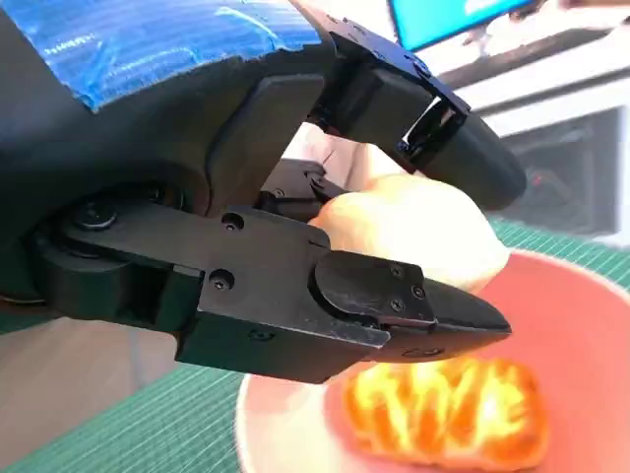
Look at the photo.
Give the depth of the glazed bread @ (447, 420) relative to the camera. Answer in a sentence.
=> The z-distance from the camera to the glazed bread @ (447, 420) is 19.1 cm.
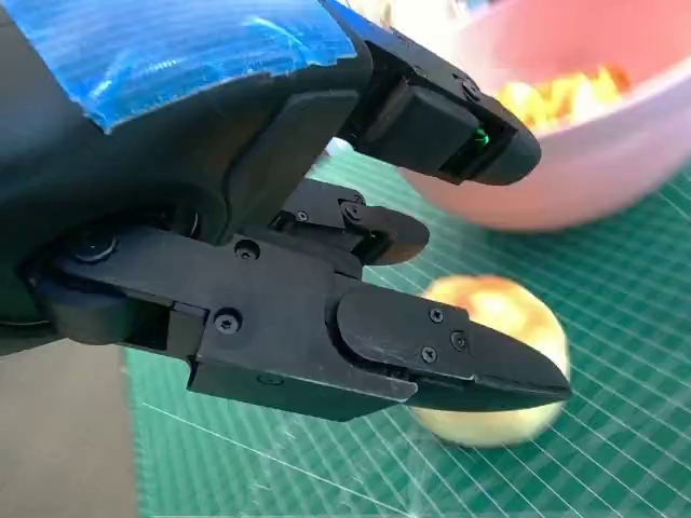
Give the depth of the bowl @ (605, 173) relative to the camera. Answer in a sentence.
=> The z-distance from the camera to the bowl @ (605, 173) is 18.1 cm.
